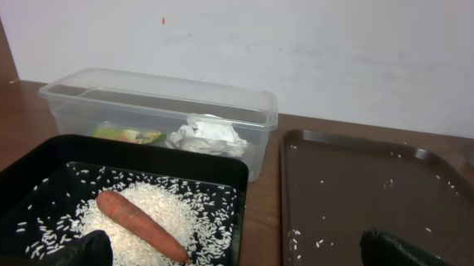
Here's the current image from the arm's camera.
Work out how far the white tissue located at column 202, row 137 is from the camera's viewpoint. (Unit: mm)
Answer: 351
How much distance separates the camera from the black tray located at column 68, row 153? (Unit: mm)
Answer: 376
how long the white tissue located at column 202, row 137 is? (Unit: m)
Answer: 0.10
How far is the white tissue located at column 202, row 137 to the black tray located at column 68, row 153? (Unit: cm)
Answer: 20
